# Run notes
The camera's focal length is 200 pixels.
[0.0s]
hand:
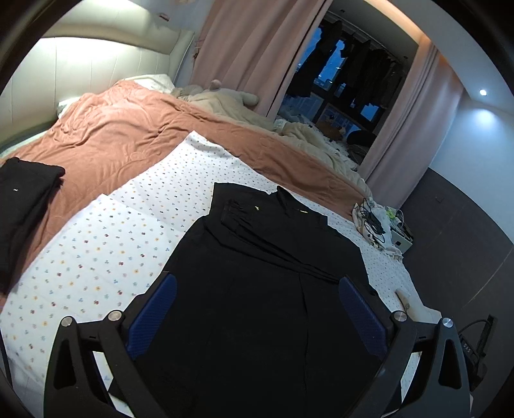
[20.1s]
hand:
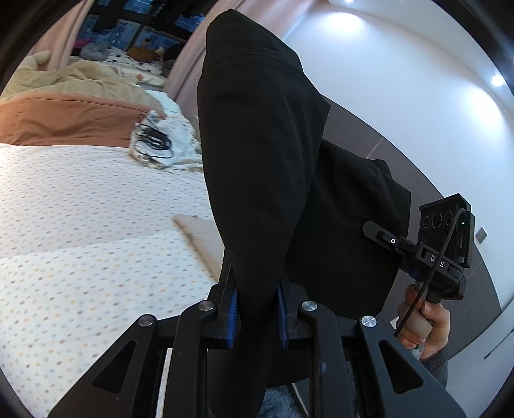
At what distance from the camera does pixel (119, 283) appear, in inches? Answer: 11.6
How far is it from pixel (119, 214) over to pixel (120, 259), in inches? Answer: 5.9
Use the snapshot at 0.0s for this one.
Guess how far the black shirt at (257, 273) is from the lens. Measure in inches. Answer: 15.3
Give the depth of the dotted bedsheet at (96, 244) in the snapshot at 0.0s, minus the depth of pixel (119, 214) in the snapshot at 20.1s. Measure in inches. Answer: -6.4
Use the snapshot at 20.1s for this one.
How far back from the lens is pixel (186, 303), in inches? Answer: 13.9
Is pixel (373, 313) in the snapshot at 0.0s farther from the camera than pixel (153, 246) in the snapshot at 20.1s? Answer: no
